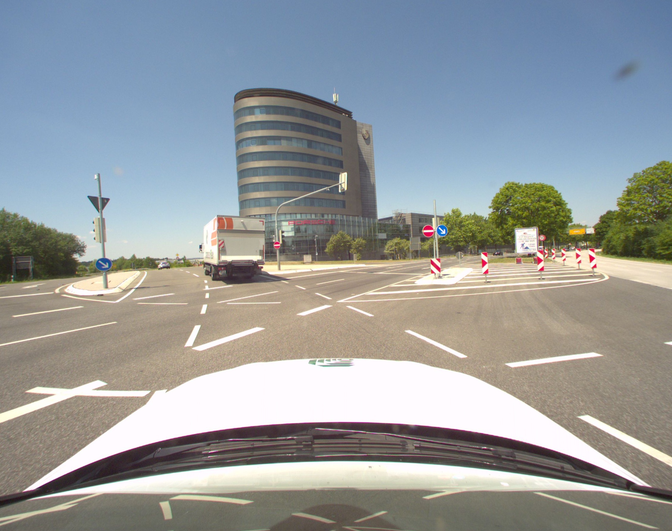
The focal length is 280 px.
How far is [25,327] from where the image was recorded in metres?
6.39

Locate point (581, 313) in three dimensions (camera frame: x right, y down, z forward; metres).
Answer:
(5.71, 1.08, 6.72)

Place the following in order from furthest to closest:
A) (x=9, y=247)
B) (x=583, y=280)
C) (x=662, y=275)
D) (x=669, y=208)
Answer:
(x=9, y=247), (x=669, y=208), (x=662, y=275), (x=583, y=280)

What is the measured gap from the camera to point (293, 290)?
40.1ft

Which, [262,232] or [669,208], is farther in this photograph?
[669,208]

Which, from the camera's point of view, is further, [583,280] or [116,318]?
[583,280]

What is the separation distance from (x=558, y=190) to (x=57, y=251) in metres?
96.8

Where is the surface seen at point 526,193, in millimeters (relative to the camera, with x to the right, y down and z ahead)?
(31269, -11836, 46362)

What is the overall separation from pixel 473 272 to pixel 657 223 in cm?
3418

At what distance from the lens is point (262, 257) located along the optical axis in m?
14.9

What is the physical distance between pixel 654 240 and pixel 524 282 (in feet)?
120

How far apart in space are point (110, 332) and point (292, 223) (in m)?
49.2

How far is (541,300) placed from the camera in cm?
846

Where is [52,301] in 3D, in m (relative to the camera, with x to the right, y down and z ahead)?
(-10.48, 1.32, 9.98)

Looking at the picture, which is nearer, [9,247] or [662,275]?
[662,275]

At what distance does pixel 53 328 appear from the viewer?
20.5 ft

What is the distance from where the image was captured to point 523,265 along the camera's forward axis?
26.5m

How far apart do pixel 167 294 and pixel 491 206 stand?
55816mm

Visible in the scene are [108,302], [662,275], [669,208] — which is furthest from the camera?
[669,208]

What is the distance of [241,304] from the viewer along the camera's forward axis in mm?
8976

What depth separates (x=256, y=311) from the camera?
25.6ft

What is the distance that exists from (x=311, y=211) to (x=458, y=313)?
6156 cm

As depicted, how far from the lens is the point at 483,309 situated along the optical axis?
7.39m
